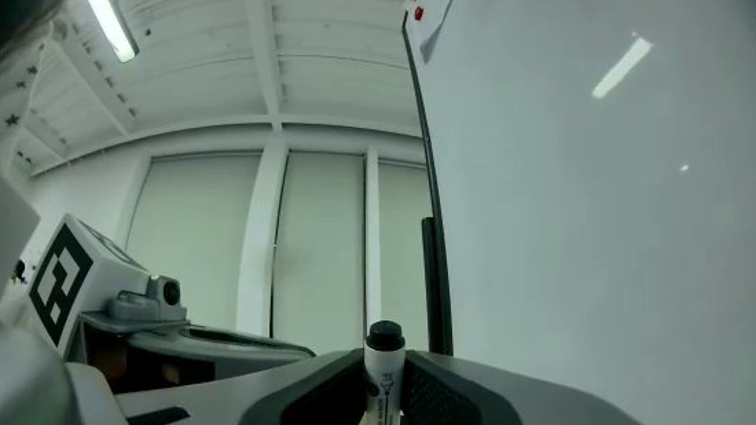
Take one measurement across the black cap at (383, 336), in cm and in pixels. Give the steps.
Physical span: about 1.5 cm
Opposite edges: (367, 336), (402, 336)
Apparent span = 402 - 367 = 35 px
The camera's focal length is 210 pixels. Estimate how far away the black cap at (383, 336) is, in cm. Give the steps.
Depth = focal length * physical span / apparent span = 210 * 1.5 / 35 = 9.0 cm
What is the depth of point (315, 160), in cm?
200.5
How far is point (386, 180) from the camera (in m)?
2.107
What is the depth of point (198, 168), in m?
1.704
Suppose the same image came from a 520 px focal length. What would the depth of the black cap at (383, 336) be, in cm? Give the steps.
Depth = focal length * physical span / apparent span = 520 * 1.5 / 35 = 22.3 cm
